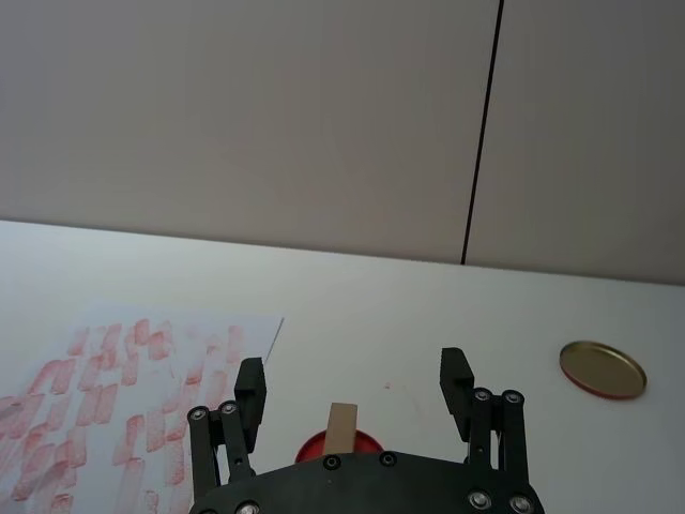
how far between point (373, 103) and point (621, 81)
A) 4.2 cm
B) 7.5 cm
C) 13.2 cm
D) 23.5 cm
D
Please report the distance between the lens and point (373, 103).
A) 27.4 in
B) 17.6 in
B
